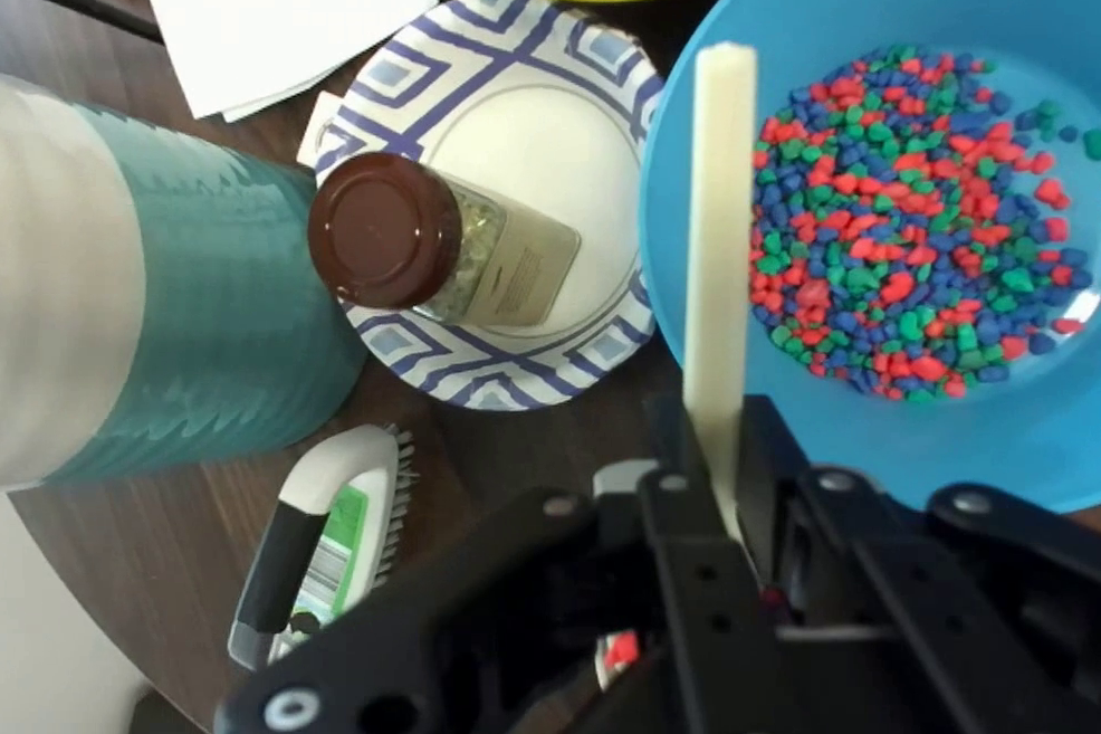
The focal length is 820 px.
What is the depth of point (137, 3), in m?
0.41
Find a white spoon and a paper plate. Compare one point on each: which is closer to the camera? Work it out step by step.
White spoon: pixel (719, 238), depth ~ 15.0 cm
Paper plate: pixel (561, 121), depth ~ 32.4 cm
Comparison: 15.0 < 32.4
Closer to the camera: white spoon
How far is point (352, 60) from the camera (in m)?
0.36
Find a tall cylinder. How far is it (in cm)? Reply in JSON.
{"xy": [13, 273], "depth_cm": 20.5}
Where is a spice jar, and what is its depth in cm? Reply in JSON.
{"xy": [383, 230], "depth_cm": 23.0}
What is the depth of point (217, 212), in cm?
28.2
